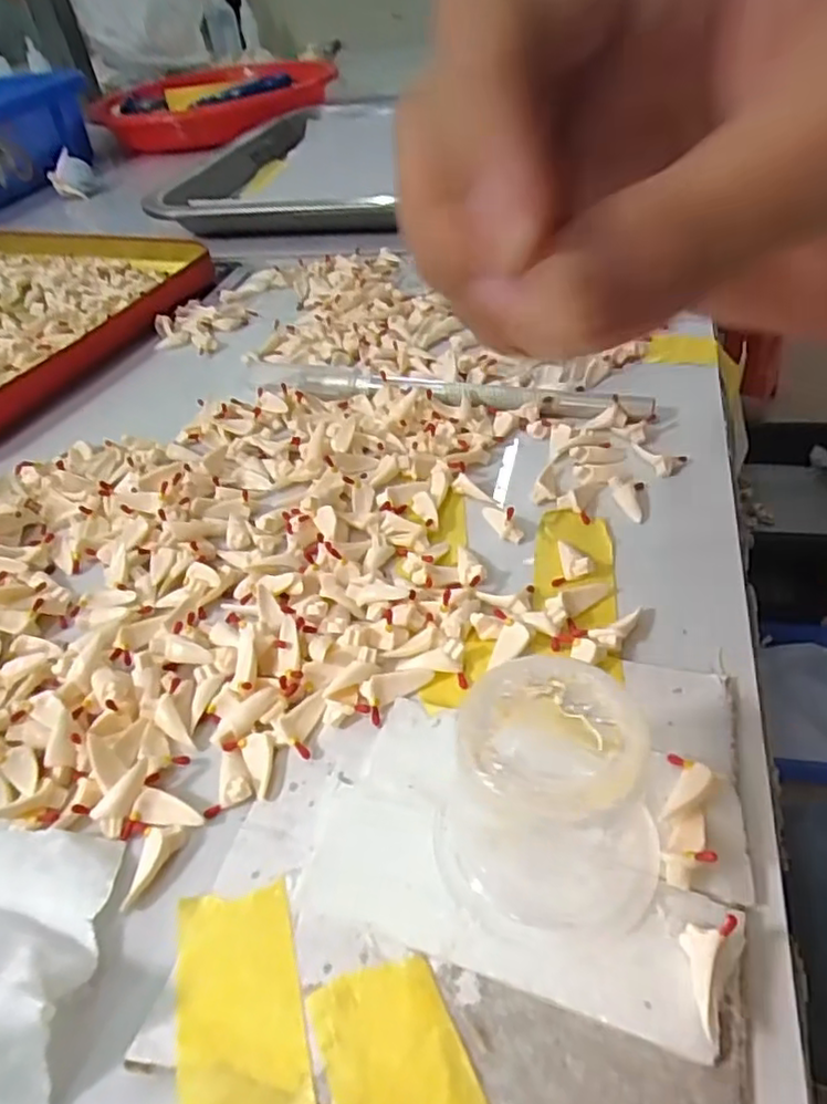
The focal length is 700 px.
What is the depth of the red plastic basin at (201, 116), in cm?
64.4
